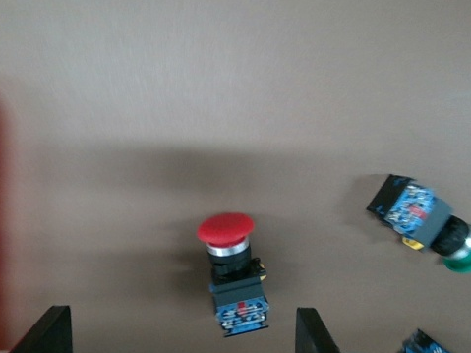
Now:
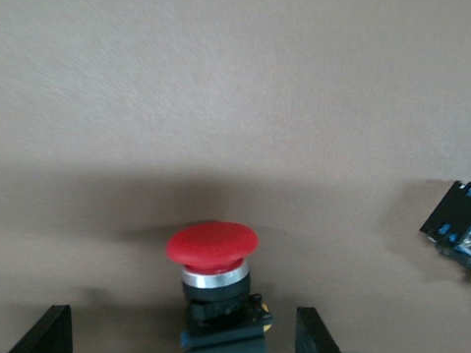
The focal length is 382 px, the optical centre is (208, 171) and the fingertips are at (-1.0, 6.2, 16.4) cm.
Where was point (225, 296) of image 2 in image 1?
[235, 260]
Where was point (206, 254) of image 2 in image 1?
[221, 235]
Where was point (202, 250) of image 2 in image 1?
[219, 232]
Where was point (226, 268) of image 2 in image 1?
[235, 243]
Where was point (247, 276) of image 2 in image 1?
[248, 246]
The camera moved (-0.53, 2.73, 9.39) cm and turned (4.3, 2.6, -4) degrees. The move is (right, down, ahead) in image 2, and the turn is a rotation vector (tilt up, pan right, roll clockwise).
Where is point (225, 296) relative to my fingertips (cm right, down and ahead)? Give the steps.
In image 1: (235, 260)
Lens distortion: small
With the camera's turn undone = (235, 260) rotated by (-4.3, -2.6, 4) degrees = (211, 292)
Parallax in x = 211 - 225 = -14 px
Pixels from centre = 211 - 208 = 3 px
Depth = (focal length * move right - pixels from centre * move ahead) / parallax = (382 * (-0.53) - 3 * 9.39) / (-14) = (-202.46 - 28.17) / (-14) = -230.63 / (-14) = 16.5 cm
Right of the camera = (x - centre x) * depth / focal length = (225 - 208) * 16.5 / 382 = 0.7 cm
Down from the camera = (y - centre y) * depth / focal length = (296 - 171) * 16.5 / 382 = 5.4 cm
Offset = (right, down, depth) - fingertips = (0.7, 5.4, 16.5) - (-1.0, 6.2, 16.4) = (1.7, -0.8, 0.1) cm
Between the fingers? yes
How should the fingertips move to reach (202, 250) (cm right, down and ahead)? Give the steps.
In image 1: (219, 232)
Lens distortion: small
With the camera's turn undone = (219, 232) rotated by (-4.3, -2.6, 4) degrees = (196, 262)
Parallax in y = 262 - 250 = 12 px
Pixels from centre = 262 - 171 = 91 px
Depth = (focal length * move down - pixels from centre * move ahead) / parallax = (382 * 2.73 - 91 * 9.39) / 12 = (1042.86 - 854.49) / 12 = 188.37 / 12 = 15.7 cm
Right of the camera = (x - centre x) * depth / focal length = (202 - 208) * 15.7 / 382 = -0.2 cm
Down from the camera = (y - centre y) * depth / focal length = (250 - 171) * 15.7 / 382 = 3.2 cm
Offset = (right, down, depth) - fingertips = (-0.2, 3.2, 15.7) - (-1.0, 6.2, 16.4) = (0.8, -3.0, -0.7) cm
Between the fingers? no
